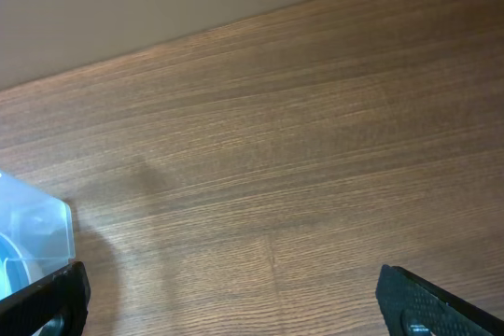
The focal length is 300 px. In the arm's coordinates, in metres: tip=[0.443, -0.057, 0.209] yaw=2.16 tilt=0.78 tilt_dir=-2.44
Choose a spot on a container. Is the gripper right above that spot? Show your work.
Container: at (7, 222)
Where the gripper would land: (265, 277)
Error right in the picture ≈ -0.209 m
Error up in the picture ≈ 0.040 m
Picture right, in the arm's axes = (cos(yaw), sin(yaw)) = (cos(2.16), sin(2.16)) = (-0.556, 0.831)
Picture up, in the arm's axes = (-sin(yaw), cos(yaw)) = (-0.831, -0.556)
Move = error right × picture right + error up × picture up = -0.209 × (-0.556, 0.831) + 0.040 × (-0.831, -0.556) = (0.083, -0.196) m
Goal = tip + move = (0.443, -0.057) + (0.083, -0.196) = (0.526, -0.253) m
Distance to move = √(0.083² + (-0.196)²) = 0.213 m
Lined up (within 0.02 m)? 0.213 ≥ 0.02, so no
